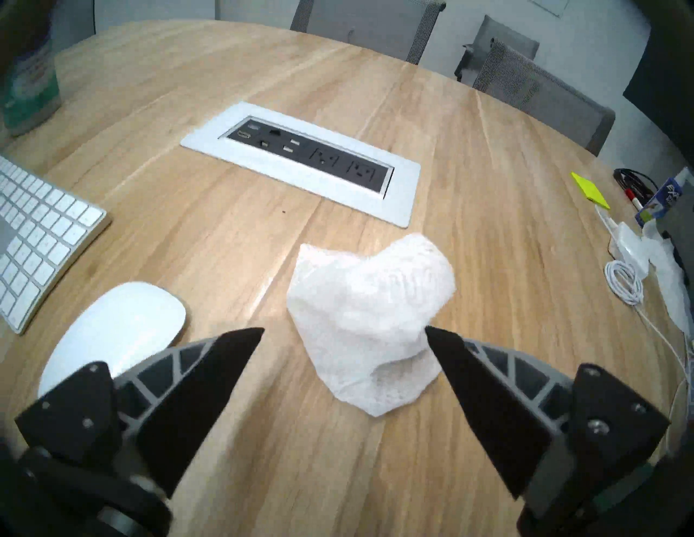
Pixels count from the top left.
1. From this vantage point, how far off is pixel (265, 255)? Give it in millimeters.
approximately 195mm
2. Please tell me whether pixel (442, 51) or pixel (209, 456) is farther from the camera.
pixel (442, 51)
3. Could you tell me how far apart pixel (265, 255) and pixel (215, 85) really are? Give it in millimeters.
approximately 312mm
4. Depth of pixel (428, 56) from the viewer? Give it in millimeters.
approximately 1824mm
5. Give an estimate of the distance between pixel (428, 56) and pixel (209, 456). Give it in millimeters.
approximately 2510mm
